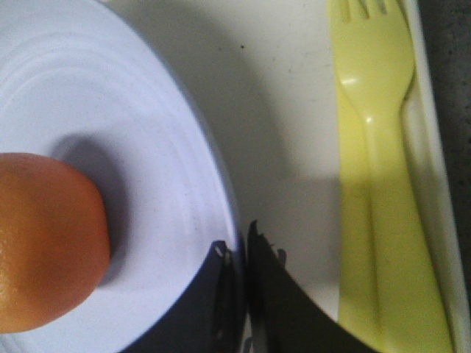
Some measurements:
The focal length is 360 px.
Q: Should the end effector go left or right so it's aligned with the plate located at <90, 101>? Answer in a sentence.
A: To grasp the plate located at <90, 101>, the jaws have to slide left.
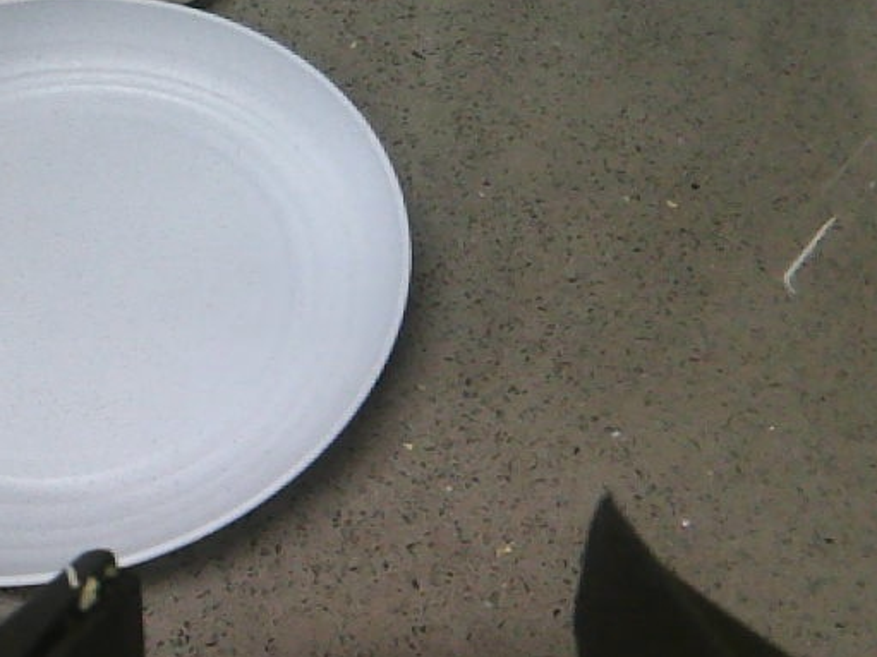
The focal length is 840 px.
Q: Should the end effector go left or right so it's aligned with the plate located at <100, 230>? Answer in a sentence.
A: To grasp the plate located at <100, 230>, the jaws have to slide left.
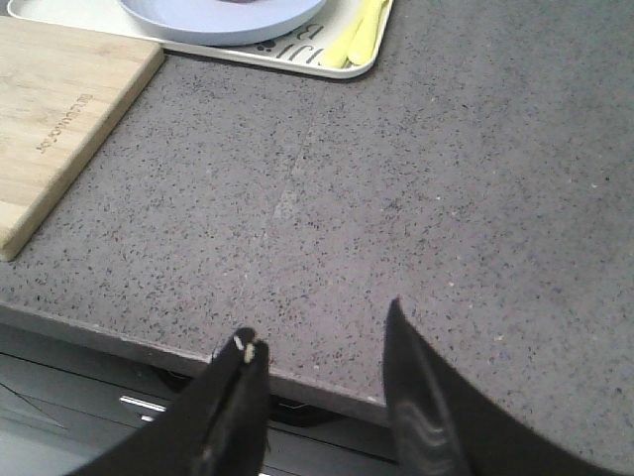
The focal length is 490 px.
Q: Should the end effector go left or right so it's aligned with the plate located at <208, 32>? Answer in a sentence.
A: To grasp the plate located at <208, 32>, the jaws have to slide left.
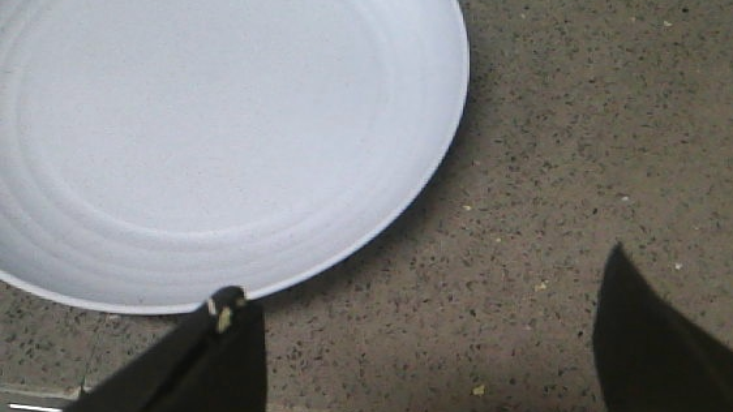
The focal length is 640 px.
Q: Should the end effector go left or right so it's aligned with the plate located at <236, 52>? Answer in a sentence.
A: To grasp the plate located at <236, 52>, the jaws have to slide left.
